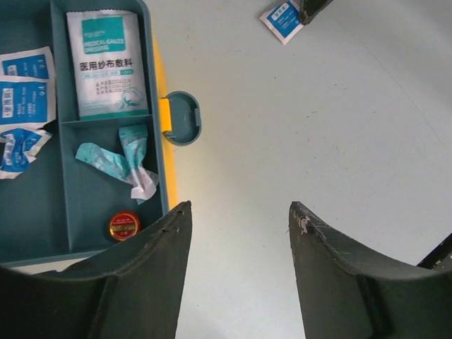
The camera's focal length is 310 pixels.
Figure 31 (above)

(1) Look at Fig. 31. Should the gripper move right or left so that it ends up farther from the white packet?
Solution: Right
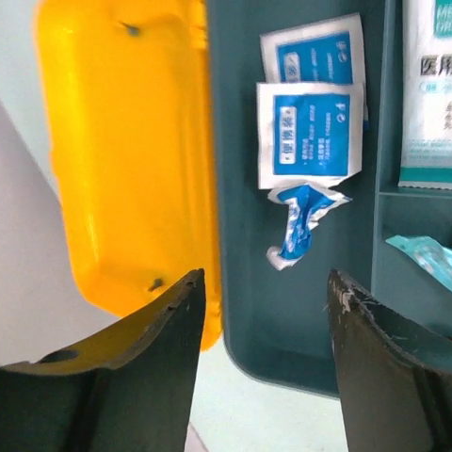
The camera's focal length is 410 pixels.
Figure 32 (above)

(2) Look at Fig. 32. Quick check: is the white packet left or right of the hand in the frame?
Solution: Right
